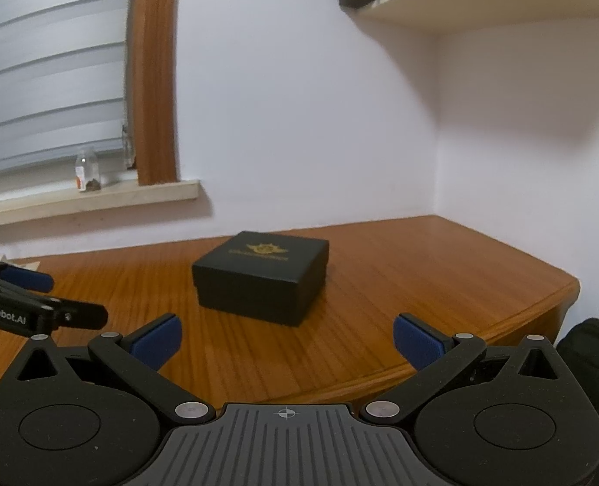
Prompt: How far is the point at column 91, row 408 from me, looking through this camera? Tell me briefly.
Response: Estimated at 5.0 cm.

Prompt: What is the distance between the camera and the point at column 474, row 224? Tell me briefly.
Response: 65.6 cm or so.

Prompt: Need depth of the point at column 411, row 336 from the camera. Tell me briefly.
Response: Around 11.2 cm.

